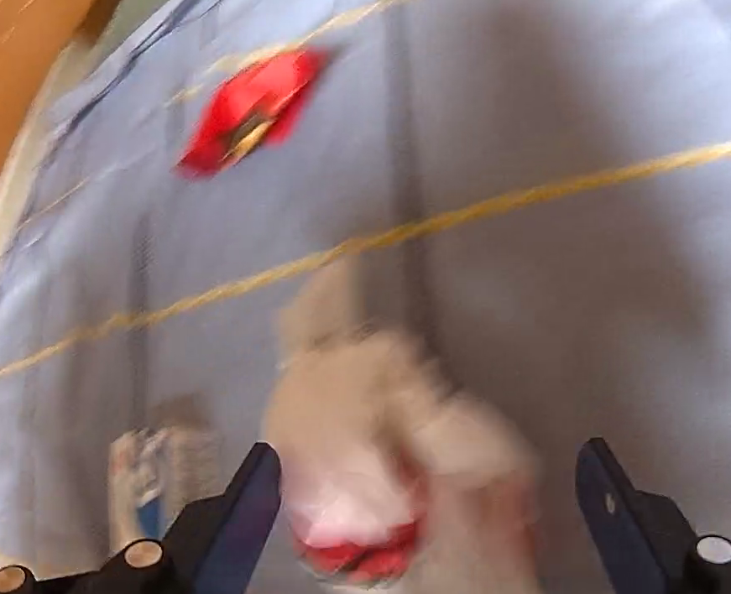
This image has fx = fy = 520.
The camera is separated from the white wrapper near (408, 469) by 0.126 m.
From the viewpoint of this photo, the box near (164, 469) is 0.220 m away.
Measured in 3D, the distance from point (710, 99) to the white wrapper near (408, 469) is 0.176 m.
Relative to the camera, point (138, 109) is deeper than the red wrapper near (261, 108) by 0.131 m.
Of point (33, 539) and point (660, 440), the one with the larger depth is point (33, 539).
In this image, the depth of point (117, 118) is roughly 0.392 m.
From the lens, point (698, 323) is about 0.140 m away.
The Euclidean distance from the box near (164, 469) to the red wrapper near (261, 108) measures 0.178 m.
